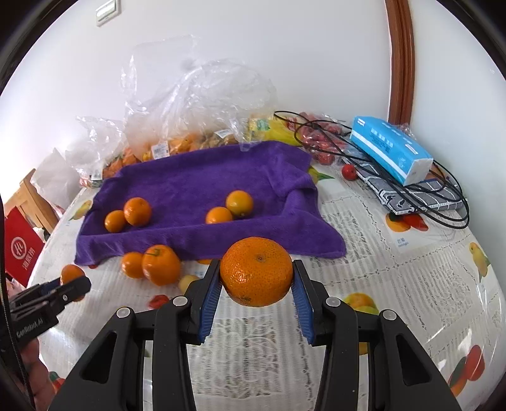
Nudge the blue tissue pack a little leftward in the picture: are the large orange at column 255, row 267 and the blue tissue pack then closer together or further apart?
closer together
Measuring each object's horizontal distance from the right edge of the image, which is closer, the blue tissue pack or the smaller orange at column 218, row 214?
the blue tissue pack
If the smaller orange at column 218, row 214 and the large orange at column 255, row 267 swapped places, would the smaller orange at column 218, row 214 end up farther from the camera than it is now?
no
